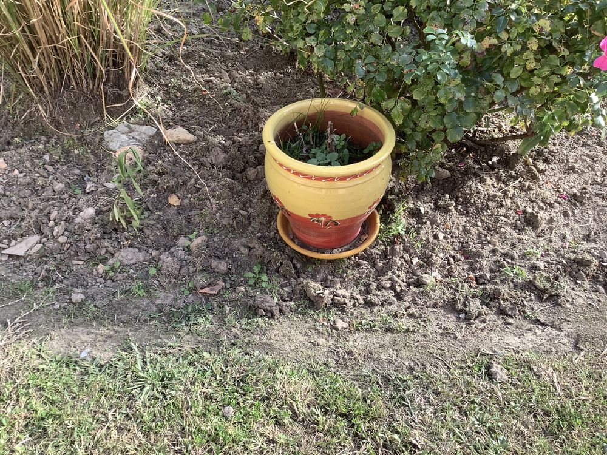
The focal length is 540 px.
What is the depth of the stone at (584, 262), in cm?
157.8
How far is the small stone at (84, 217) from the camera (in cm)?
174.3
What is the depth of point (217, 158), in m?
2.092
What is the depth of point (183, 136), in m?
2.207
